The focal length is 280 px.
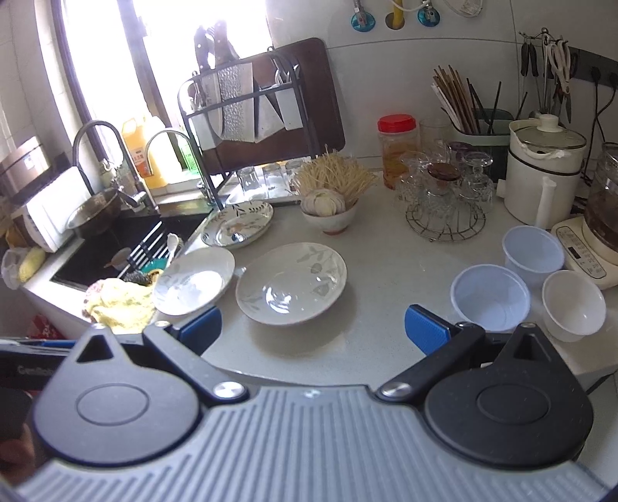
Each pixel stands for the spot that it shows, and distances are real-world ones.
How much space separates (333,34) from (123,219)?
0.999 m

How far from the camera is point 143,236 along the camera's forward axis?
0.974 m

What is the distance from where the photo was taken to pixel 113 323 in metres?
0.481

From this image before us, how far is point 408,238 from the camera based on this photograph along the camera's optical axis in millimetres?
520

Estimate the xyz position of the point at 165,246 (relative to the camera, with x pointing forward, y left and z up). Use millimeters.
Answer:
(860, 490, -35)

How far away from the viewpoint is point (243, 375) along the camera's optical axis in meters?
0.363

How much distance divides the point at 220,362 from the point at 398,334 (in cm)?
26.3

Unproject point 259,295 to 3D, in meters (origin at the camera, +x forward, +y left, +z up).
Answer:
(0.470, 0.090, -0.099)

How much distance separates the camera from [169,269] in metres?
0.549

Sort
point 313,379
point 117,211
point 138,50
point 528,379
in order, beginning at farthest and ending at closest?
point 117,211 → point 138,50 → point 313,379 → point 528,379

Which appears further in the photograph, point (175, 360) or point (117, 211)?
point (117, 211)

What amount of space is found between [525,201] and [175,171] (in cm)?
111.5

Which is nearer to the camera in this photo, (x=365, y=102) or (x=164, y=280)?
(x=164, y=280)

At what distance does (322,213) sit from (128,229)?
90.5cm

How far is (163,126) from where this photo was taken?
913 millimetres

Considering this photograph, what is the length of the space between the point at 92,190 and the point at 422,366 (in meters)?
1.454

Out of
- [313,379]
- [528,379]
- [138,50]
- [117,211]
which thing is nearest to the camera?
[528,379]

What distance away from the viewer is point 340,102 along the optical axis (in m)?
0.659

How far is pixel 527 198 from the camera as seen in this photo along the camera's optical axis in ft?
1.420

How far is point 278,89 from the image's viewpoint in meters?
0.532

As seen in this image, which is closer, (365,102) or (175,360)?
(175,360)

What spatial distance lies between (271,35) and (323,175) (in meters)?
0.404

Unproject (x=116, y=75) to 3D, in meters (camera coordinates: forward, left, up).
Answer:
(0.842, 0.827, 0.676)
